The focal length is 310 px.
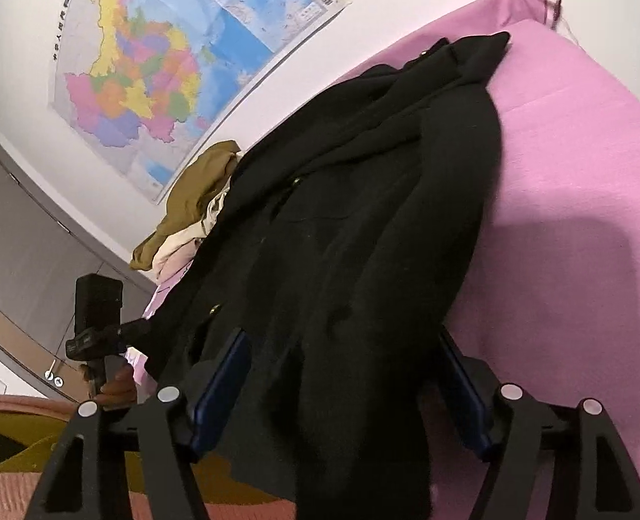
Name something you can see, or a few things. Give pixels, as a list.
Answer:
- sleeve [364, 505]

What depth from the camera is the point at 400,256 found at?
127 millimetres

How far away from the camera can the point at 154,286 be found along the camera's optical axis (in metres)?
1.610

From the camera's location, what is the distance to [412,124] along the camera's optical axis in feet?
0.719

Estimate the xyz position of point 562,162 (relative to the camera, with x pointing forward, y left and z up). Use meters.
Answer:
(0.119, -0.128, 0.052)

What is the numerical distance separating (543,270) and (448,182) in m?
0.065

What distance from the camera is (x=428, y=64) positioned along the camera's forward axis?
0.752 ft

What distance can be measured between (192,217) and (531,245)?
1.792 feet

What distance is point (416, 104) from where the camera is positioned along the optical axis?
23.1 cm

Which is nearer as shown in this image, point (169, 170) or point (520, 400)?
point (520, 400)

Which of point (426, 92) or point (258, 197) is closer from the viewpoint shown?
point (426, 92)

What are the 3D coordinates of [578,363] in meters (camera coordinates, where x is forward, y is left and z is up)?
(0.074, -0.090, -0.037)

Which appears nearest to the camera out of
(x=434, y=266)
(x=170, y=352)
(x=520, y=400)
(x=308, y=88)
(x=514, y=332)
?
(x=520, y=400)

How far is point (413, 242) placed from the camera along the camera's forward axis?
0.129 meters

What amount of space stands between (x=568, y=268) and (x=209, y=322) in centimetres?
28.9

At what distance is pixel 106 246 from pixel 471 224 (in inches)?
72.95

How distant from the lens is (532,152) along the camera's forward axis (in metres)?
0.138

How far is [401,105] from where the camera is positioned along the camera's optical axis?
0.815 ft
